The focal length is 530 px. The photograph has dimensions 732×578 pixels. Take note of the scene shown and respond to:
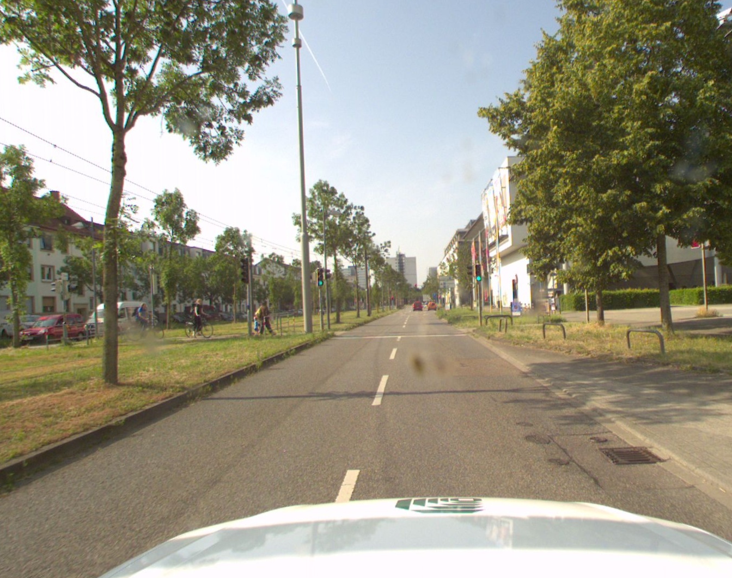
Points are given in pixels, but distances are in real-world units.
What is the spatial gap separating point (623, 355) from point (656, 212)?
3853 mm

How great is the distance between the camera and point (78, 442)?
6.09m

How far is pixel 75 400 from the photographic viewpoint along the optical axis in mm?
8087

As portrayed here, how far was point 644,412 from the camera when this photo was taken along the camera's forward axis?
20.6 ft

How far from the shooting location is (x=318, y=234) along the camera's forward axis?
35.4m

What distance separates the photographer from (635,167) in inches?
479

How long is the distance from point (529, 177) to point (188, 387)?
1047cm

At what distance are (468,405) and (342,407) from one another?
1.84 m

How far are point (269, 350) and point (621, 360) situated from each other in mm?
9386

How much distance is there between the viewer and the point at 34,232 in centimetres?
2402

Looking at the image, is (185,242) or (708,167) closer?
(708,167)

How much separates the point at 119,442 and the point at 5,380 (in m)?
7.90

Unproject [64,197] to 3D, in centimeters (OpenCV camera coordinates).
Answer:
(-1286, -388, 2498)

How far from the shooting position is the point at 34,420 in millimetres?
6981

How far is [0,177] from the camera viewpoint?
75.9 ft

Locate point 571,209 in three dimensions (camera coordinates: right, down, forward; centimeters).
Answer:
(581, -219, 1423)

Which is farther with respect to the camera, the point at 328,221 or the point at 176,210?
the point at 176,210

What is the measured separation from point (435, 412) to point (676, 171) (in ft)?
35.5

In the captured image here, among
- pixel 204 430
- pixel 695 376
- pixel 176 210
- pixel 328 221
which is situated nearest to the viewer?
pixel 204 430

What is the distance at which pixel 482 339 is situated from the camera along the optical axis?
732 inches

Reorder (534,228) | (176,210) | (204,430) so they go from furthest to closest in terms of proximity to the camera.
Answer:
1. (176,210)
2. (534,228)
3. (204,430)

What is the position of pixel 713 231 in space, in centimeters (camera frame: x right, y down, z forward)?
(901, -147, 1261)
